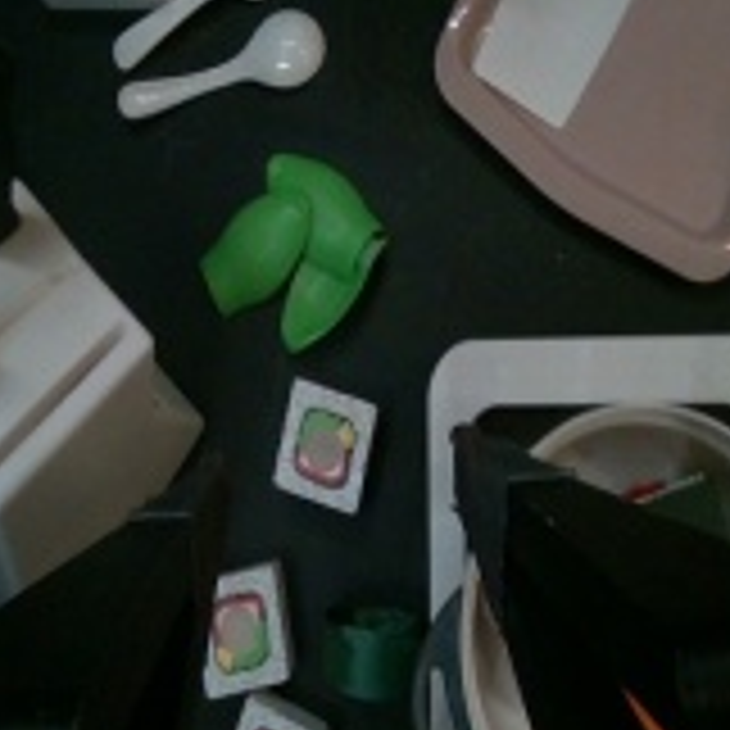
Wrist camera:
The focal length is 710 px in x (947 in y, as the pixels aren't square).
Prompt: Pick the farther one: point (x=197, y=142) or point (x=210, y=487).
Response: point (x=197, y=142)

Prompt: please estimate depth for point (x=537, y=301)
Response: 0.325 m

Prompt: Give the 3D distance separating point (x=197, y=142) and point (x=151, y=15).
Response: 0.053 m

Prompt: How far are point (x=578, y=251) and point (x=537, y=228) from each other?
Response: 0.020 m

